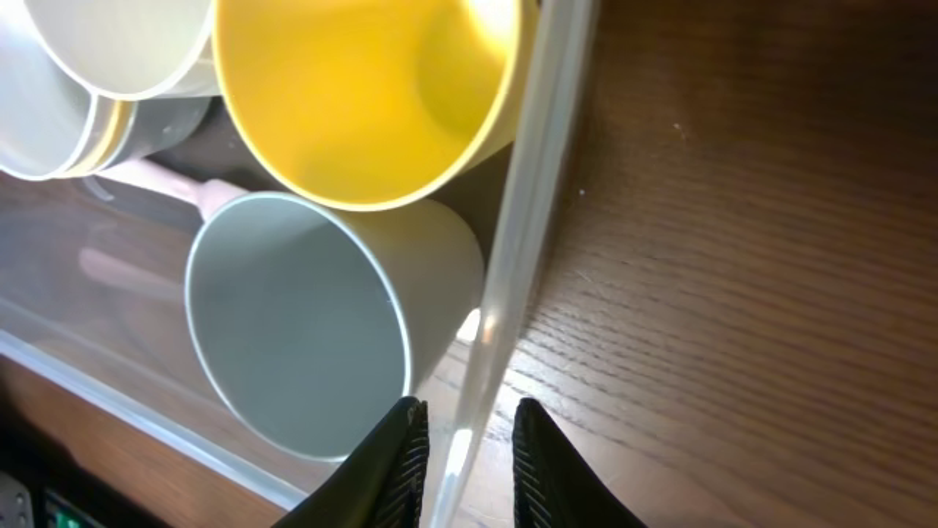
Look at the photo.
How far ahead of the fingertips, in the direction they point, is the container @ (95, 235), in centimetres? The container @ (95, 235) is 20.5 cm ahead.
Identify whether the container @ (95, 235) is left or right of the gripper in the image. Easy: left.
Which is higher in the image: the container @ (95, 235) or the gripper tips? The container @ (95, 235) is higher in the image.
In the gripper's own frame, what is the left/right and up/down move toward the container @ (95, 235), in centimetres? You'd move 23.5 cm to the left and 3.7 cm down.
